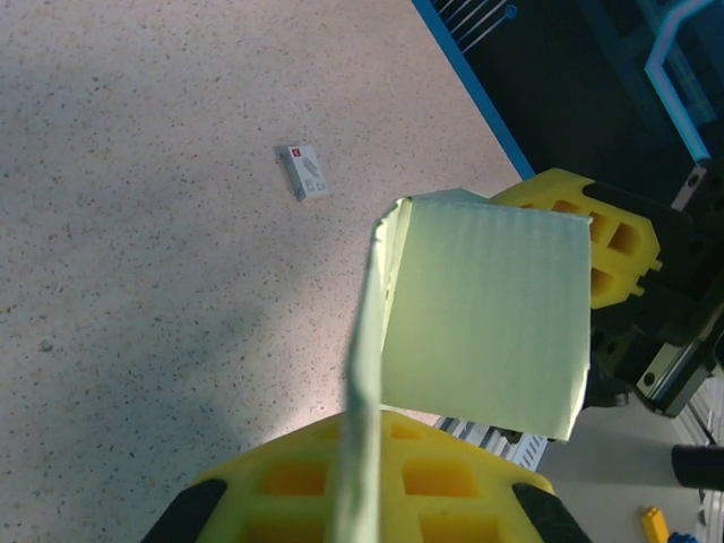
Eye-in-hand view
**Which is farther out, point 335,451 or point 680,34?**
point 680,34

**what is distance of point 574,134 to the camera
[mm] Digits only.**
694

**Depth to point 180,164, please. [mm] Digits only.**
385

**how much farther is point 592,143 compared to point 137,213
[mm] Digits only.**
333

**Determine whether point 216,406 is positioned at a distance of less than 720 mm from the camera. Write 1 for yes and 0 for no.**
1

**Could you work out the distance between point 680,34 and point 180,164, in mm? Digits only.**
629

